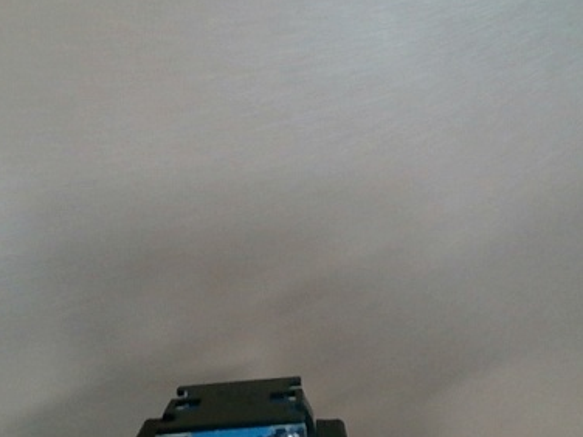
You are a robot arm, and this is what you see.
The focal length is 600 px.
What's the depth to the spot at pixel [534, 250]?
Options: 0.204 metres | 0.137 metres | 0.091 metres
0.204 metres
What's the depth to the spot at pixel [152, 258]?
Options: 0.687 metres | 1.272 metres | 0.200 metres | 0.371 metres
0.200 metres
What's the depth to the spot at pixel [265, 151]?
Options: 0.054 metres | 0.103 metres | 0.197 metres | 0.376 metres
0.197 metres
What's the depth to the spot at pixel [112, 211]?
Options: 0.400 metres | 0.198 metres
0.198 metres
